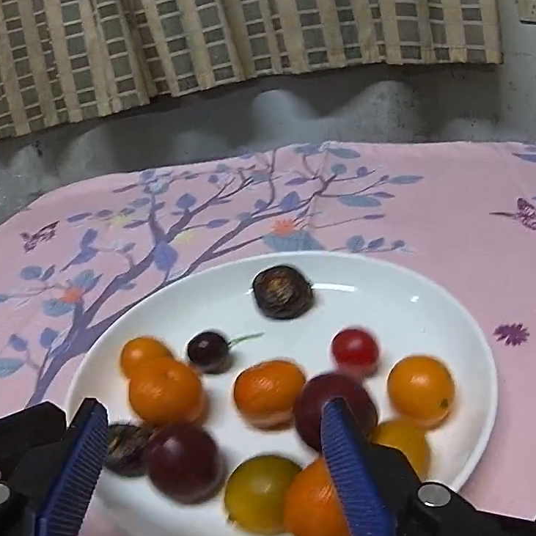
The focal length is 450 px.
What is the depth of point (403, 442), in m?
0.180
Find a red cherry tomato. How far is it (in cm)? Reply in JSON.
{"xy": [353, 347], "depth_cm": 25.2}
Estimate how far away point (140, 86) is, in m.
0.902
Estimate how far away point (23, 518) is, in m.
0.072
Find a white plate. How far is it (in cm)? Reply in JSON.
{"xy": [402, 307], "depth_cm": 29.5}
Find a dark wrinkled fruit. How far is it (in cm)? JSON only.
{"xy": [284, 294], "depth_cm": 32.6}
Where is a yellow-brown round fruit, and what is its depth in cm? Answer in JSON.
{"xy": [256, 490], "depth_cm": 18.4}
